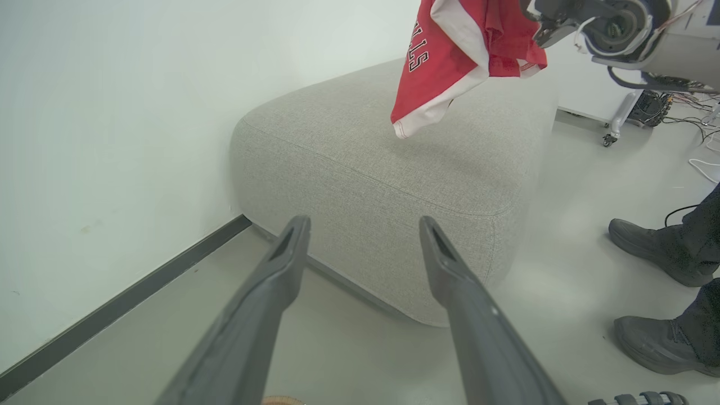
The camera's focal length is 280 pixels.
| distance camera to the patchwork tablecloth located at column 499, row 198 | not visible |
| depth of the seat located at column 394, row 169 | 0.413 metres |
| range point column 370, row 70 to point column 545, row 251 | 0.710 metres |
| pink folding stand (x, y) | no pink folding stand in view |
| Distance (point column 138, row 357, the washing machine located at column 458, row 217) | washing machine not found |
